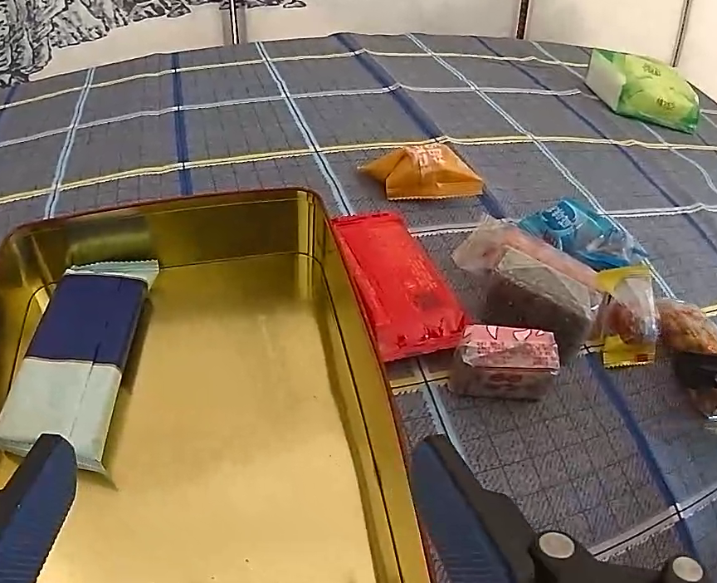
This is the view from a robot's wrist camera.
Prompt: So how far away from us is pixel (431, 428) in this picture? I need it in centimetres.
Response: 23.3

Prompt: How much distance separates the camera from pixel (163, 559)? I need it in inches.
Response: 6.9

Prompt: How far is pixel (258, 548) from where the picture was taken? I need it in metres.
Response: 0.186

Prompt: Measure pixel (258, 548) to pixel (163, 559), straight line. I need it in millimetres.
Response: 39

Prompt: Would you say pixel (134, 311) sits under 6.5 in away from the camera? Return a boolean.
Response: False

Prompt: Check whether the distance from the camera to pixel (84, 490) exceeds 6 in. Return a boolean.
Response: True

